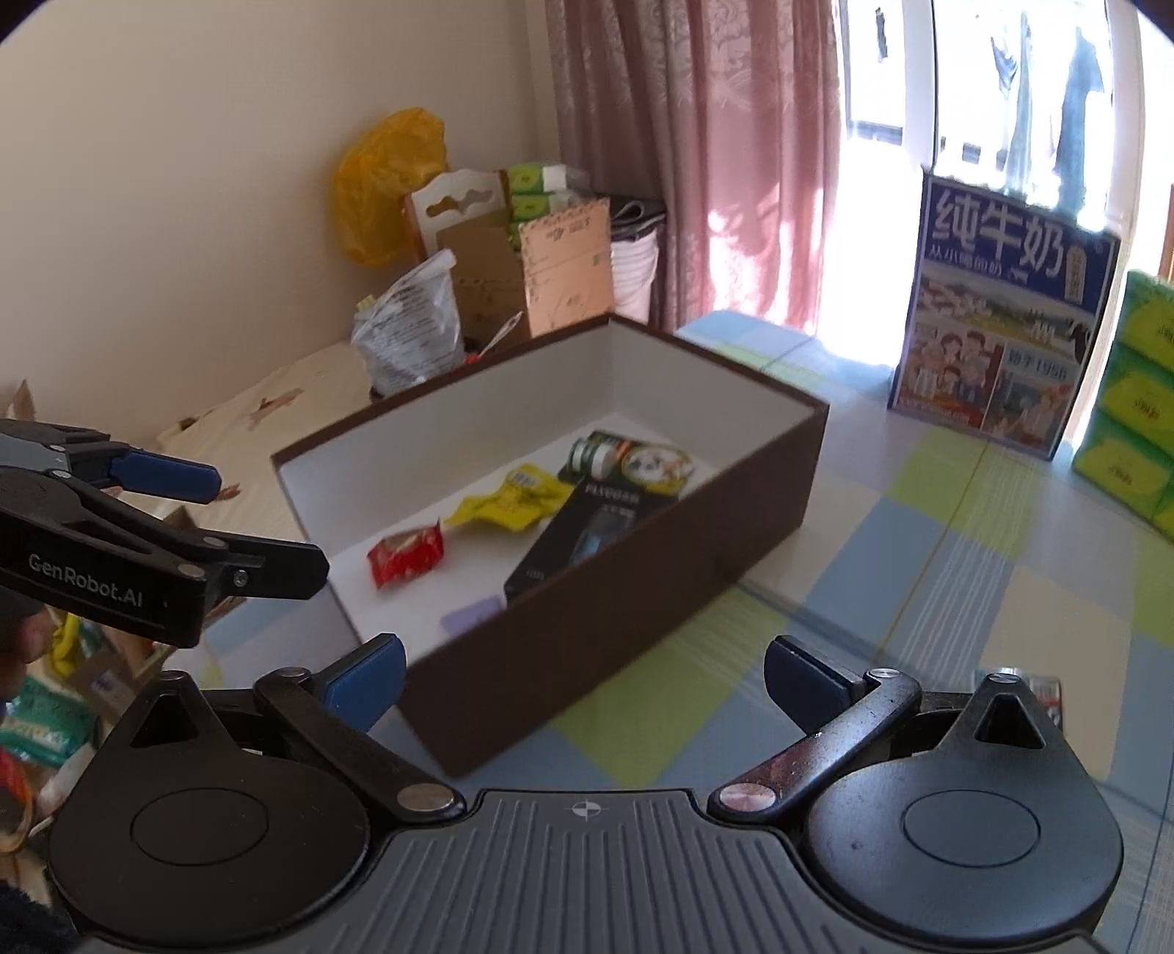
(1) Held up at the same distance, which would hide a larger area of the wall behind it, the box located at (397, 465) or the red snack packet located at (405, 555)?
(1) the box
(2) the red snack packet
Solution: (1) the box
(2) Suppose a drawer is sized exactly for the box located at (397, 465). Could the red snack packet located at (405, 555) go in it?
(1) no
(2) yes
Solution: (2) yes
